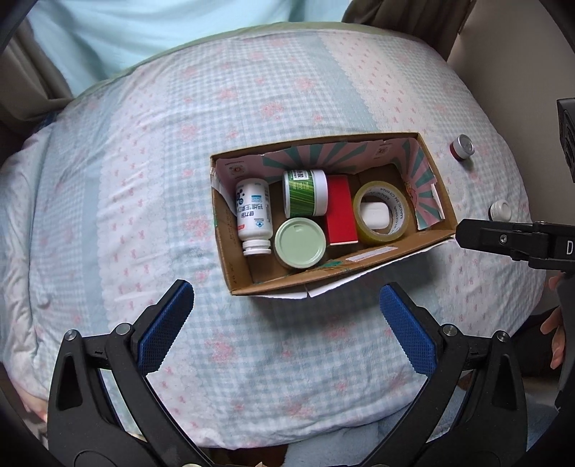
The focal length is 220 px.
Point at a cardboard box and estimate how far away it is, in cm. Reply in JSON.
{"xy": [262, 274], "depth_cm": 31.3}
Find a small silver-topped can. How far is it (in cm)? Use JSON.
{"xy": [462, 148], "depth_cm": 35.1}
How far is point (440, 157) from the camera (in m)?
0.38
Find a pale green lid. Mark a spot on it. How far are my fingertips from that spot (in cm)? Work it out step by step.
Where the fingertips would meet: pixel (286, 277), depth ≈ 13.1 cm
Pale green lid: pixel (300, 240), depth ≈ 29.2 cm
Forward = object depth - fingertip depth = 29.2 - 13.1 = 16.1 cm
Right of the fingertips ≈ 1.8 cm
Down from the fingertips ≈ -0.7 cm
Straight-line distance = √(forward² + right² + down²) = √(16.1² + 1.8² + (-0.7)²) = 16.2 cm
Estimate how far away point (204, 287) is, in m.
0.31
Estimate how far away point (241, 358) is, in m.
0.28
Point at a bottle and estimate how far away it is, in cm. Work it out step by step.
Pixel: (252, 192)
Opposite edges: (250, 178), (257, 254)
Apparent size = √((257 - 250)² + (254 - 178)²) = 76 px
Physical size ≈ 10.6 cm
Distance from the camera = focal length · physical size / apparent size = 220 · 10.6 / 76 = 30.7 cm
